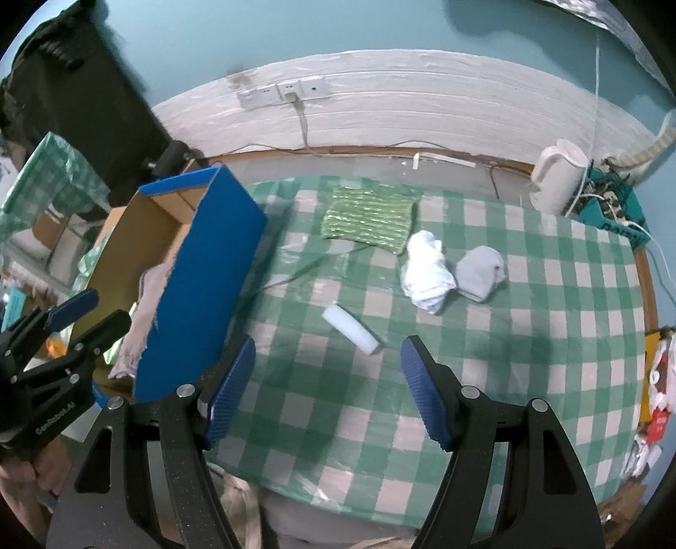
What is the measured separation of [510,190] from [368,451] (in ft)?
2.94

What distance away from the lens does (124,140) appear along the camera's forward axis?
0.76 meters

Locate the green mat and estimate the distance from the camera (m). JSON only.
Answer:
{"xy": [368, 219], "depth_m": 0.314}

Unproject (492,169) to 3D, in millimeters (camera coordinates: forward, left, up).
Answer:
(752, -600, 377)

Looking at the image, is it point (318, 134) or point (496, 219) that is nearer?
point (496, 219)

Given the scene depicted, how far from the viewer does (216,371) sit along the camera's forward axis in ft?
0.28

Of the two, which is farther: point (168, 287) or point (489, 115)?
point (489, 115)

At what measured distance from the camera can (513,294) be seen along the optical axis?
25.6 centimetres

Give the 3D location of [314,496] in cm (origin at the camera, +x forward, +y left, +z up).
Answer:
(18.9, 1.2, -22.0)

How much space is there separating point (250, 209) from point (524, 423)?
331 millimetres

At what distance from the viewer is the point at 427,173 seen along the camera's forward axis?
808 mm

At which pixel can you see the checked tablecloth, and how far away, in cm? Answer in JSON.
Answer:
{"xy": [528, 338], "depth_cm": 23.1}

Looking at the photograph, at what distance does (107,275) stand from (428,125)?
943 mm

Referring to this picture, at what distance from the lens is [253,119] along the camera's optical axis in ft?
2.84

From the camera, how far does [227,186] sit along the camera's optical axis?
0.873ft

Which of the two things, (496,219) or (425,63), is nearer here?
(496,219)

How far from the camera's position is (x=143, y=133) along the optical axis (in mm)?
839

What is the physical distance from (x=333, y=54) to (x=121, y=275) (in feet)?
2.56

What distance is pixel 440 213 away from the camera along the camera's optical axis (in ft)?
1.01
